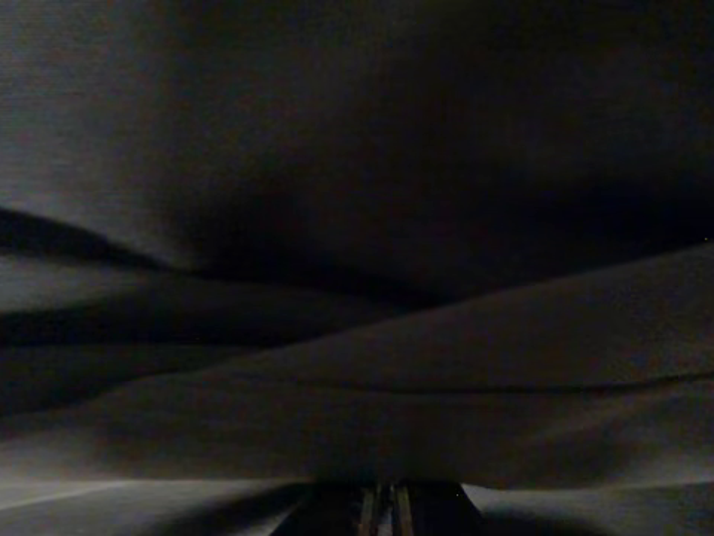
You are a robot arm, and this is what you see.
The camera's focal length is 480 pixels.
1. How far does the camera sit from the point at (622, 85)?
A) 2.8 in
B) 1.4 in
A
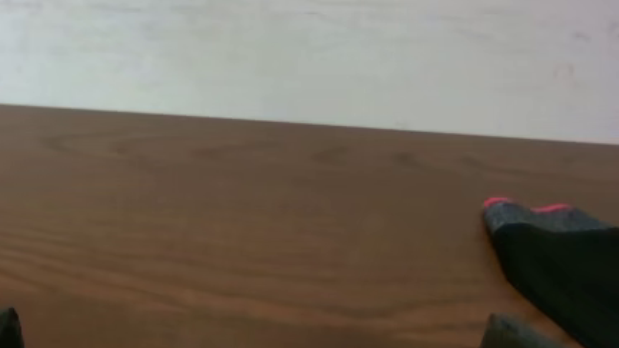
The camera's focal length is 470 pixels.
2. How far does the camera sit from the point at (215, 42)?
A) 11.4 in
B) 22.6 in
B
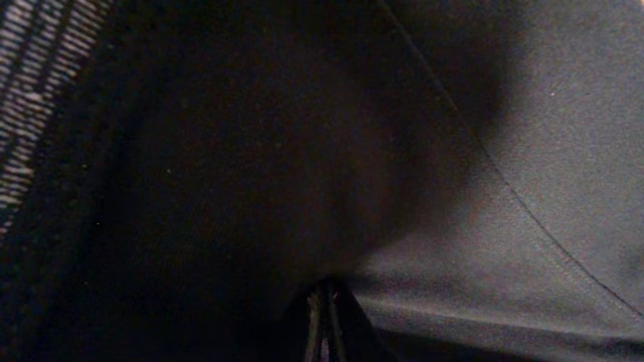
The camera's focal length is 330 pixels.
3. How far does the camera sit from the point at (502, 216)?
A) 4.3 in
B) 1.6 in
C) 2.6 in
A
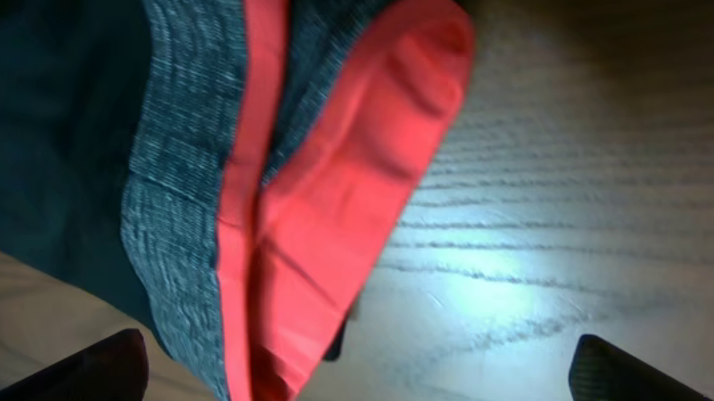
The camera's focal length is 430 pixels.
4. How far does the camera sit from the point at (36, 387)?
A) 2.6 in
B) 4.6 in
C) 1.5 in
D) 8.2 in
A
